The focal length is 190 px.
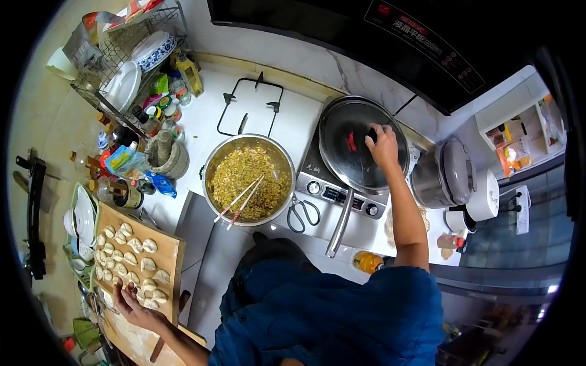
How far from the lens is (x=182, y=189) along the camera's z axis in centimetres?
60.0

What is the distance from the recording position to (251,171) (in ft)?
2.04

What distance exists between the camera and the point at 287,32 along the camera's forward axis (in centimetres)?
45.4

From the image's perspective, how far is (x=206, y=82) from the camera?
2.355 feet

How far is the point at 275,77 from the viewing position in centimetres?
71.7

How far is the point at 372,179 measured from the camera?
1.824 ft

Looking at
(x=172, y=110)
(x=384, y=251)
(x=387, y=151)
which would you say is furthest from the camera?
(x=384, y=251)

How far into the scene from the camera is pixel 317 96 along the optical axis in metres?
0.73

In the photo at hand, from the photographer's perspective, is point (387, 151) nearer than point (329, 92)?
Yes

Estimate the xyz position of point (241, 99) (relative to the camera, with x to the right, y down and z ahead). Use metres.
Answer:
(-0.214, -0.301, 0.702)

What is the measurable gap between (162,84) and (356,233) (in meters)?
0.99

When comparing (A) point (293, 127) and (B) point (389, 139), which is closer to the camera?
(B) point (389, 139)

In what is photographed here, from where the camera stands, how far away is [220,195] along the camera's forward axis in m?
0.55

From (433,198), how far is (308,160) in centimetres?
59.1

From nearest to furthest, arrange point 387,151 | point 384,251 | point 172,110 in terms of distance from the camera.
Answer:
point 387,151 → point 172,110 → point 384,251

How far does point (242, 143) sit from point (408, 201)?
0.54m

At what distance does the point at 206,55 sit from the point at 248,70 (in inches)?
8.71

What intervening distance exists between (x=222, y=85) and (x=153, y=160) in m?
0.43

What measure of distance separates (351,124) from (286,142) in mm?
244

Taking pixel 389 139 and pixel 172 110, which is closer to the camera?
pixel 389 139

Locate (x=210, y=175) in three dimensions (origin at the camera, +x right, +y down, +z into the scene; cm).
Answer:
(-26.8, 0.8, 56.1)

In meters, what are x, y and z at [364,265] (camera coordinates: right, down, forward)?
(0.517, 0.676, 1.188)

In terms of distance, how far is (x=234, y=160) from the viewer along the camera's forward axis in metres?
0.60
